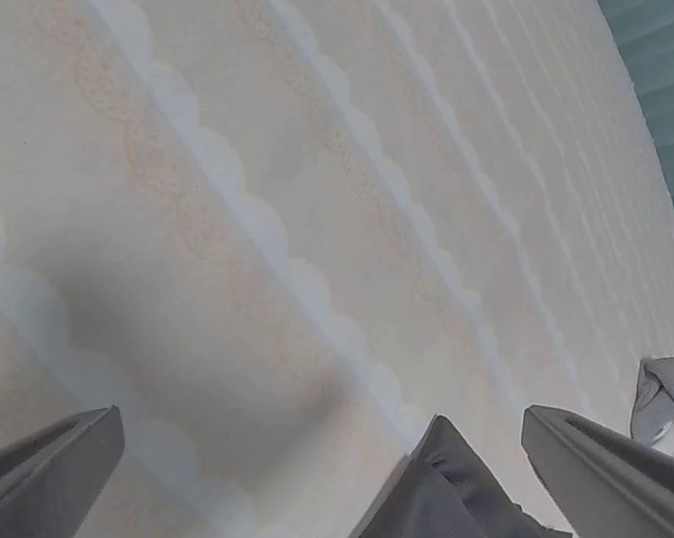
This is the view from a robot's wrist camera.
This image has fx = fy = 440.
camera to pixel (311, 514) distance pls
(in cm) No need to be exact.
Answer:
16 cm.
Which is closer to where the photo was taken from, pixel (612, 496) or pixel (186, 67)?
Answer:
Pixel (612, 496).
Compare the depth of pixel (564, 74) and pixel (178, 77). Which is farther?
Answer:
Pixel (564, 74).
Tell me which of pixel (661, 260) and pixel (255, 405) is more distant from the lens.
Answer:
Pixel (661, 260).
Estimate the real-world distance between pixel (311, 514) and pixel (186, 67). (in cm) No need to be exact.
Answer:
17 cm.
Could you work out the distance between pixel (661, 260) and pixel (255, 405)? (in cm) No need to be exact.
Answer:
92 cm.
